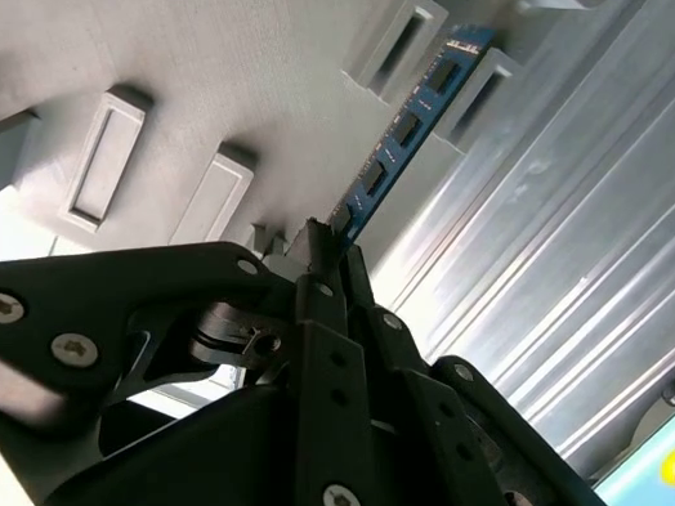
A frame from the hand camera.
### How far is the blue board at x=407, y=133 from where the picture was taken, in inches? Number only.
5.7

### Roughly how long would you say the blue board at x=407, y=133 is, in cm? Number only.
6.9

